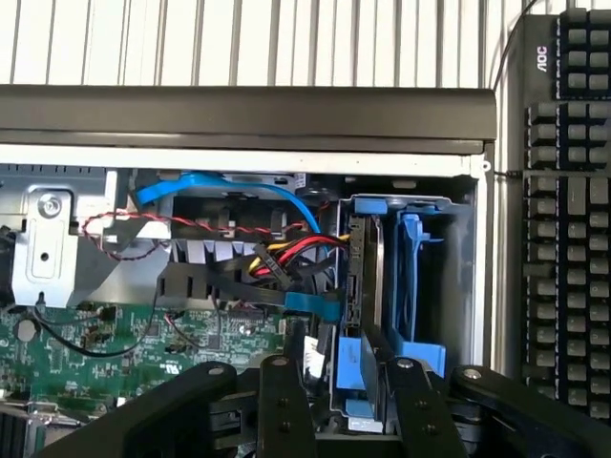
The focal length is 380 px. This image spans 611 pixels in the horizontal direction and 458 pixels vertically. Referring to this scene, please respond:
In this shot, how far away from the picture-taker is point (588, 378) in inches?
11.86

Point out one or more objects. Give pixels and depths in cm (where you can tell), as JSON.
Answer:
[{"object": "disk", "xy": [368, 277], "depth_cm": 20.3}, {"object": "blue data cable", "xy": [198, 179]}, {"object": "black keyboard", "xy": [563, 191], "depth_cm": 31.0}, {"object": "empty blue drive caddy", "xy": [415, 277], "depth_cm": 21.8}]

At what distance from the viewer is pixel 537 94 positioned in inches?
13.05

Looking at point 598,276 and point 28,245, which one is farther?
point 598,276

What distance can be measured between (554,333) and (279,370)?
293 millimetres

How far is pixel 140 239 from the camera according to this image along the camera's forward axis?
0.913ft

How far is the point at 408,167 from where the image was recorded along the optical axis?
0.605 ft

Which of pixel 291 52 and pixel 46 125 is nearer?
pixel 46 125

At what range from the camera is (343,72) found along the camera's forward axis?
1.238ft

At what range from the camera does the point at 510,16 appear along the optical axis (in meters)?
0.365

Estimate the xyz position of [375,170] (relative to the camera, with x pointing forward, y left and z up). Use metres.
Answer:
(0.186, -0.035, 0.031)

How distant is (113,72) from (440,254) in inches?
14.82

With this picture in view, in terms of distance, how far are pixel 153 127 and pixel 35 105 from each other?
0.070 metres

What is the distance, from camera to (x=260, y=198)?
0.258 meters

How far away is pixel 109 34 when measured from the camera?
39.6cm

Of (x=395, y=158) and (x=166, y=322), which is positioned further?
(x=166, y=322)

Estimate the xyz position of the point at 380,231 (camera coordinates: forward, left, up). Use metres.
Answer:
(0.210, -0.042, 0.001)

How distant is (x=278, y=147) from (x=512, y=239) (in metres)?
0.254
